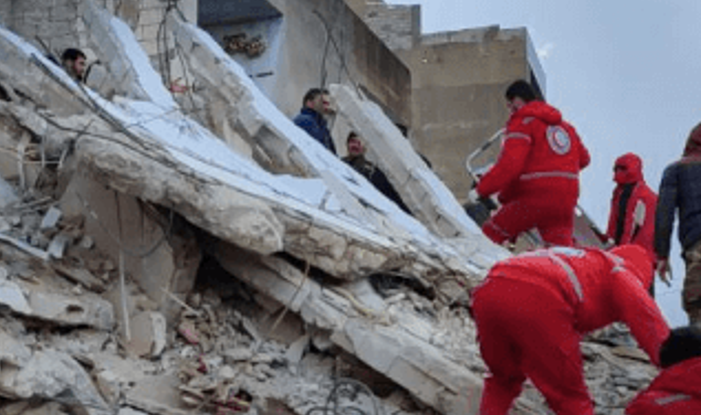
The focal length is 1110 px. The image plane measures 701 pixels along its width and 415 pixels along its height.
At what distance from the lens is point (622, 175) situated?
24.1 ft

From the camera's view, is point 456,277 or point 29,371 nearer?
point 29,371

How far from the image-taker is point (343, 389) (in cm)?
521

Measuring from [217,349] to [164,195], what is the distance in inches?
32.0

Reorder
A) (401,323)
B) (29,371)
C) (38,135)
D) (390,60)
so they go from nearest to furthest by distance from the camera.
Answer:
(29,371), (401,323), (38,135), (390,60)

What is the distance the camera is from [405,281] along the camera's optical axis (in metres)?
6.26

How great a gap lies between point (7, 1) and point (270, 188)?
718 centimetres

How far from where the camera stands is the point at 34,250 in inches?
226

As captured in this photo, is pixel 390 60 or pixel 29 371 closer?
pixel 29 371

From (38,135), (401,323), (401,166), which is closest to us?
(401,323)

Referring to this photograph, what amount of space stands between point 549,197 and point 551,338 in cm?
202

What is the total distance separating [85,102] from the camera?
6.76 m

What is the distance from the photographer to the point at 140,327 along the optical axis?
5418mm

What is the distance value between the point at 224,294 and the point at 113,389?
3.72ft

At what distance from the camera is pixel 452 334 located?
5.83m

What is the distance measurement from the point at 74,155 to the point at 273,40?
27.4ft

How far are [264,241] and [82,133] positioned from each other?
3.82ft

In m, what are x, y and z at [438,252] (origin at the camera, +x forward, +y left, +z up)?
(6.58, -0.52, -0.27)

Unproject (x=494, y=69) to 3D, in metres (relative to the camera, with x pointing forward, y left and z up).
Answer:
(19.86, -2.55, 2.46)

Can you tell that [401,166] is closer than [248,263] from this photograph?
No

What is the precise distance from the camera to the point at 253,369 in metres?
5.36

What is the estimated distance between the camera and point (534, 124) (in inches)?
240

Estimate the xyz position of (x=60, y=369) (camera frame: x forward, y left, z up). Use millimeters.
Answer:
(4820, 1264, -709)
